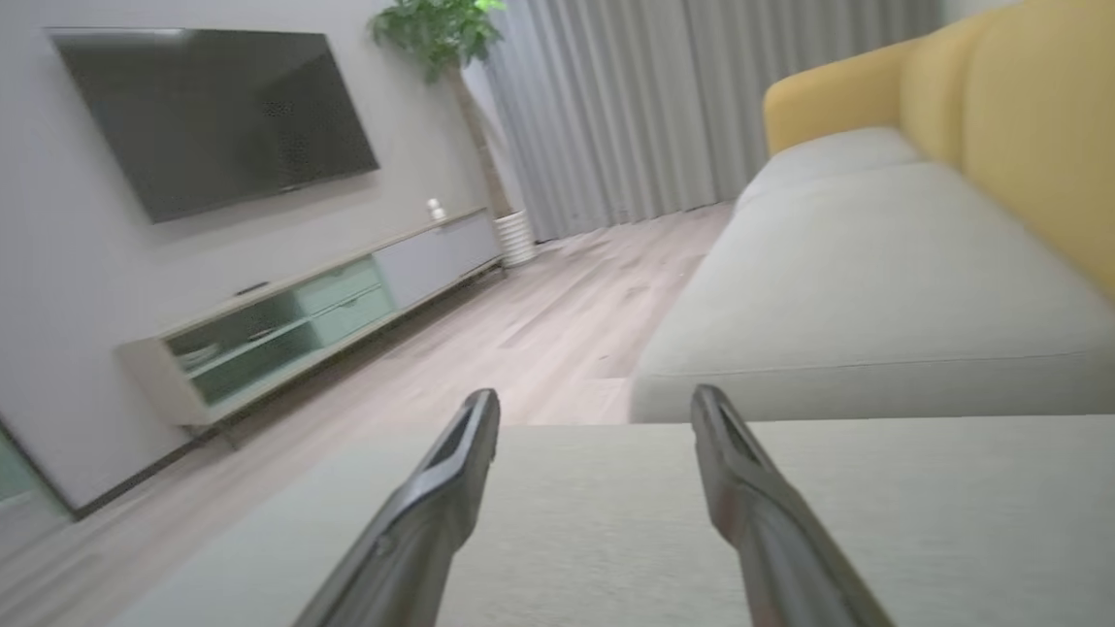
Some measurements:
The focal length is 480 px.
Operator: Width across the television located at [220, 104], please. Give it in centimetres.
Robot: Approx. 76.1 cm.
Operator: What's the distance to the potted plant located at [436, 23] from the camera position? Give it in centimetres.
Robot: Approx. 299.6 cm.
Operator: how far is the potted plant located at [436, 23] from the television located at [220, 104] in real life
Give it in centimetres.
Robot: Approx. 152.0 cm.
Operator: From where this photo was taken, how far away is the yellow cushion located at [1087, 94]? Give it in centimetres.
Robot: Approx. 57.1 cm.
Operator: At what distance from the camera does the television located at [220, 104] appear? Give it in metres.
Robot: Approx. 2.080 m.
